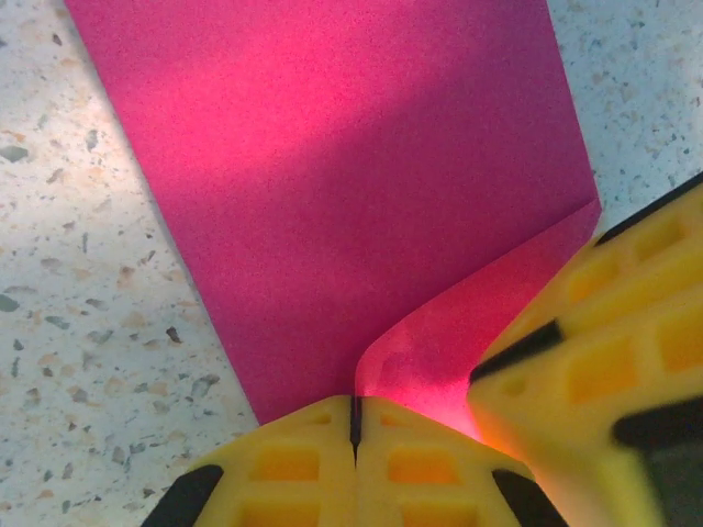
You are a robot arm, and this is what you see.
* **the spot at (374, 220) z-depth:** 92mm
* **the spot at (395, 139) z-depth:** 91mm
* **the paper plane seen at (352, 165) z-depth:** 89mm
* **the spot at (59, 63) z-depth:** 74mm
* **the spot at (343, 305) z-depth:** 92mm
